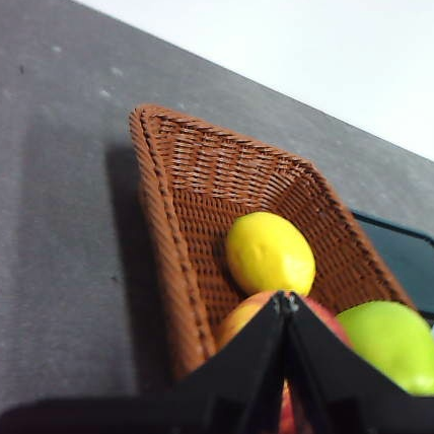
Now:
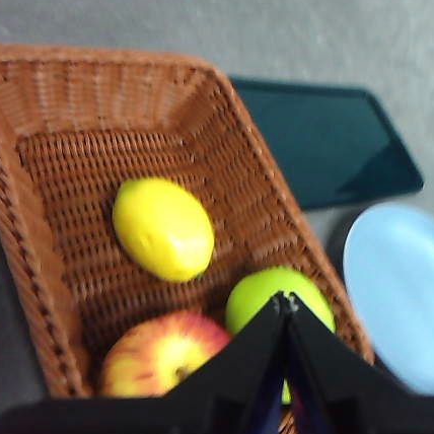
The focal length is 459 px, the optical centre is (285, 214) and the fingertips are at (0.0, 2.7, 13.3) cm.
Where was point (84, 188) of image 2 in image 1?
[199, 229]
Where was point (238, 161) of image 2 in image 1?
[330, 234]
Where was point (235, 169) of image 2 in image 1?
[327, 241]
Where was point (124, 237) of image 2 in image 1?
[237, 253]
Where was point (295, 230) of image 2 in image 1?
[387, 286]
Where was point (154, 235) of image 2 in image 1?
[267, 245]
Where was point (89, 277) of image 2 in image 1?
[209, 290]
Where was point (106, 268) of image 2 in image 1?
[218, 289]
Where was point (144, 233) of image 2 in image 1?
[257, 244]
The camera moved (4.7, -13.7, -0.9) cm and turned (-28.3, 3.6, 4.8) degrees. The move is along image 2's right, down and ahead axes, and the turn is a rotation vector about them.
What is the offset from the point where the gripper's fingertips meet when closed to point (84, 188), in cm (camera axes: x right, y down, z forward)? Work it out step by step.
In image 1: (199, 229)
Lens distortion: small
Without the rotation = (199, 229) rotated by (28.3, -3.6, -4.8) degrees = (148, -6)
Shift in y = -6 − 188 = -194 px
Pixels from centre = -6 − 214 = -220 px
Depth = (focal length × move down − pixels from centre × move ahead) / shift = (459 × (-13.7) − (-220) × (-0.9)) / (-194) = (-6288.3 − 198) / (-194) = -6486.3 / (-194) = 33.4 cm
Right of the camera ≈ -14.5 cm
Down from the camera ≈ -1.9 cm
From the fingertips = (right, down, depth) − fingertips = (-14.5, -1.9, 33.4) − (0.0, 2.7, 13.3) = (-14.5, -4.6, 20.1) cm
Would closing now pinch that exact spot? no
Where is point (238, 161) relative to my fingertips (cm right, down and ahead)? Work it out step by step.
In image 1: (330, 234)
Lens distortion: small
Without the rotation = (330, 234) rotated by (28.3, -3.6, -4.8) degrees = (295, -10)
Shift in y = -10 − 161 = -171 px
Pixels from centre = -10 − 214 = -224 px
Depth = (focal length × move down − pixels from centre × move ahead) / shift = (459 × (-13.7) − (-224) × (-0.9)) / (-171) = (-6288.3 − 201.6) / (-171) = -6489.9 / (-171) = 38.0 cm
Right of the camera = (x − centre x) × depth / focal length = (238 − 285) × 38.0 / 459 = -3.9 cm
Down from the camera = (y − centre y) × depth / focal length = (161 − 214) × 38.0 / 459 = -4.4 cm
From the fingertips = (right, down, depth) − fingertips = (-3.9, -4.4, 38.0) − (0.0, 2.7, 13.3) = (-3.9, -7.1, 24.7) cm
Would closing now pinch that exact spot? no
